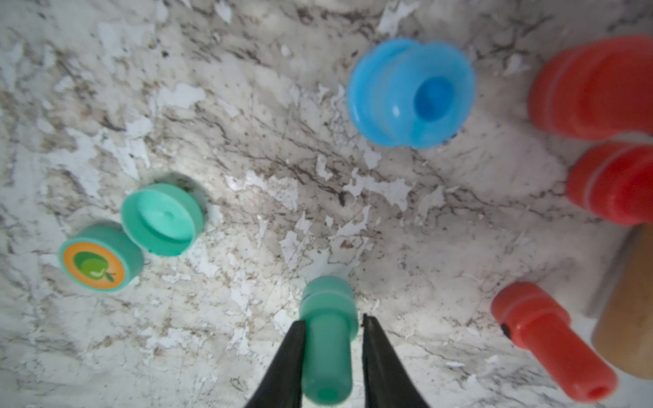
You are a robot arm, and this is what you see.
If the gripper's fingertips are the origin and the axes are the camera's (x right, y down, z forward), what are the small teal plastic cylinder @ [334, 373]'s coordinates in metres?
(0.001, -0.002, -0.025)
